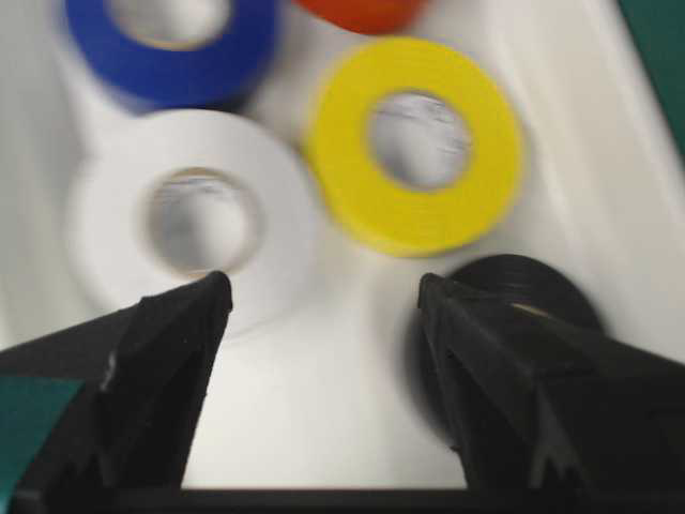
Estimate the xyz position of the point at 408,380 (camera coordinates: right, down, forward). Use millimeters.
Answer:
(24, 39, 238)

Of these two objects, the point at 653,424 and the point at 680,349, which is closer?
the point at 653,424

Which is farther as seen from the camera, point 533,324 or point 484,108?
point 484,108

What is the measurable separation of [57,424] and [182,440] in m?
0.048

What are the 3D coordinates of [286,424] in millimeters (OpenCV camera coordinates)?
(-17, 52, 230)

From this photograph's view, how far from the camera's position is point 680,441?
0.079 m

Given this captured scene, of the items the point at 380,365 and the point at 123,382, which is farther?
the point at 380,365

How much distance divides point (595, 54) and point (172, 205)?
0.153 metres

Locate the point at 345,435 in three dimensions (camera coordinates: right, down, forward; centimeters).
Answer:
(0.2, 5.6, 23.2)

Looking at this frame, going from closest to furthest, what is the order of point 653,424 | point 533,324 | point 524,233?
point 653,424 < point 533,324 < point 524,233

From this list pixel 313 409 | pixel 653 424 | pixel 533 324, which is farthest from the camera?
pixel 313 409

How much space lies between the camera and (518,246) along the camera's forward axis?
0.834 feet

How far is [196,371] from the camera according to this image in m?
0.133

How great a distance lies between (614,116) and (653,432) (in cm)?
18.3

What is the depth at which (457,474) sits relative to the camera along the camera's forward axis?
0.770 ft

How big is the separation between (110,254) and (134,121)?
5.4 cm

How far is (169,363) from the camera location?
11.4cm

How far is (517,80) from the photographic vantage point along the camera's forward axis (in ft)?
0.871

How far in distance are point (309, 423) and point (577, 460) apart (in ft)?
0.523

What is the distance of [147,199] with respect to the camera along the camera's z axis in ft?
0.712

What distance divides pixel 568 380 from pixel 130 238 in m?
0.158

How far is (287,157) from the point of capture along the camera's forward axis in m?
0.226

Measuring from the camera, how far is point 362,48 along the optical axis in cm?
23.5
